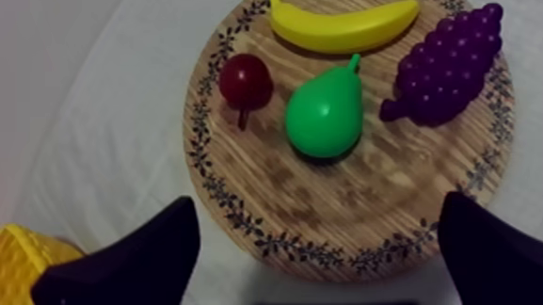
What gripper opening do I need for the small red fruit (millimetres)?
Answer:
I'd say 48 millimeters.
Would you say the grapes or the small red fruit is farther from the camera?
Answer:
The small red fruit lies farther out.
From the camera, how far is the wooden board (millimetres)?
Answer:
Roughly 318 millimeters from the viewpoint.
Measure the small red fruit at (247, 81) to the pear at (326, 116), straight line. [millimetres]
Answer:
~90 millimeters
